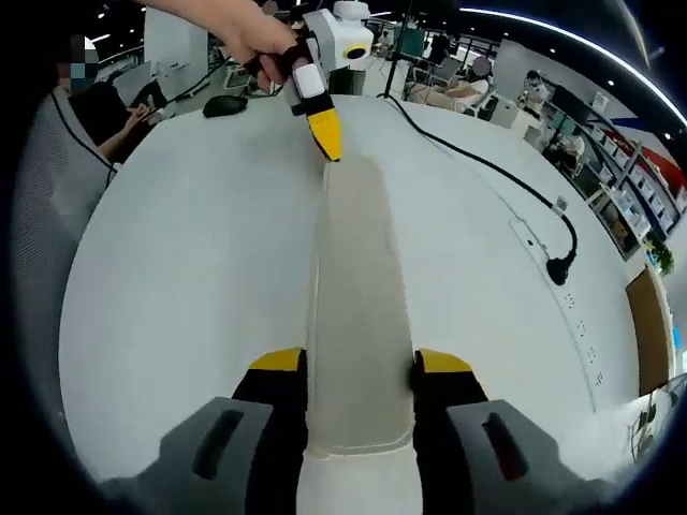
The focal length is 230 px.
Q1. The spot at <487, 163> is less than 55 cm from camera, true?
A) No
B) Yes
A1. B

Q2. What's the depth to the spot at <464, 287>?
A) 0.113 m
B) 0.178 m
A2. B

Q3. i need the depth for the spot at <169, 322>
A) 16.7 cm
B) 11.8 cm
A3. B

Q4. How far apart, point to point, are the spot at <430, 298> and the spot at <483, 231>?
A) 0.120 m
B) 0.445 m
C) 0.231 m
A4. A

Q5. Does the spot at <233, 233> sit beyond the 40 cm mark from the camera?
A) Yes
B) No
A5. B

